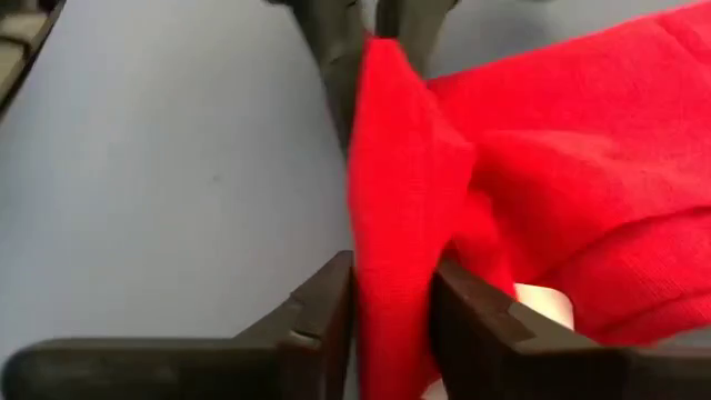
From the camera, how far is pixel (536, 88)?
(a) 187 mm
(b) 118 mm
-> b
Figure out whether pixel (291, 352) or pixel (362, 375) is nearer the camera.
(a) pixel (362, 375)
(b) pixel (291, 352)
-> b
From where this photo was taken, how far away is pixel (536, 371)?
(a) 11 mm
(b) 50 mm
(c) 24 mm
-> b
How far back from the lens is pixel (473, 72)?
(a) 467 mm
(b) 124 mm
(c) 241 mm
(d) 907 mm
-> b
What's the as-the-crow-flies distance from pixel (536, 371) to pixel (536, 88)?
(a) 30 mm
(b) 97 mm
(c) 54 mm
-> b
